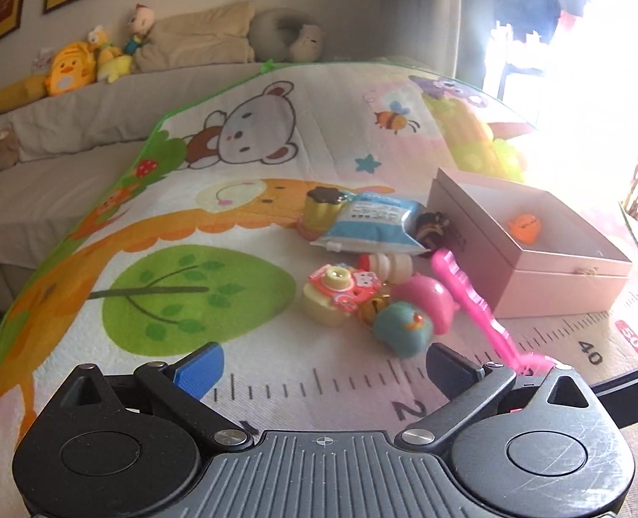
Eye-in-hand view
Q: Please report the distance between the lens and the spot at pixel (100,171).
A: It's about 70.4 cm away.
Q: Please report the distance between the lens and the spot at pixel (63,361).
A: It's about 16.2 cm away.
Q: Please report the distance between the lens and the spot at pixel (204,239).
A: It's about 30.5 cm away.
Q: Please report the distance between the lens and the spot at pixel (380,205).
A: It's about 30.1 cm away.
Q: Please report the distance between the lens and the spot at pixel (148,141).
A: It's about 63.3 cm away.
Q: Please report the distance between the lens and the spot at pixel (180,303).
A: It's about 22.9 cm away.
